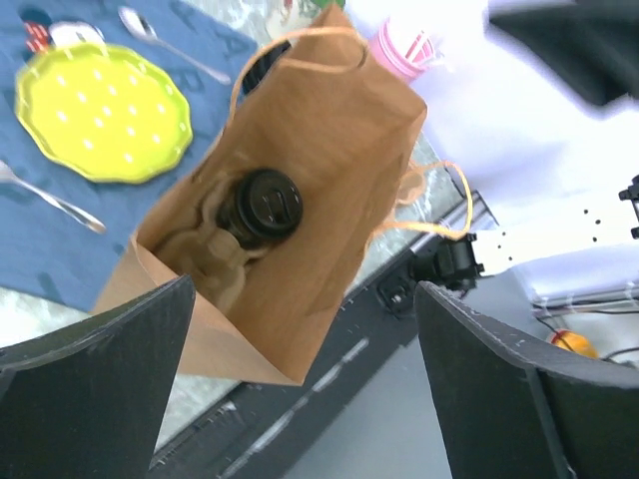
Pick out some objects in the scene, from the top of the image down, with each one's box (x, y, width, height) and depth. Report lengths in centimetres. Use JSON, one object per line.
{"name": "blue cloth placemat", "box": [0, 0, 256, 311], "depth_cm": 42.5}
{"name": "silver spoon", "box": [119, 7, 112, 78], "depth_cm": 55.1}
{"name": "pink cup", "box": [369, 20, 65, 63], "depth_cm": 63.7}
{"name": "yellow polka dot plate", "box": [15, 43, 178, 141], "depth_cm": 49.7}
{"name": "silver spoon", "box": [0, 160, 106, 74], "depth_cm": 45.6}
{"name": "black lidded jar", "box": [216, 169, 87, 80], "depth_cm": 45.2}

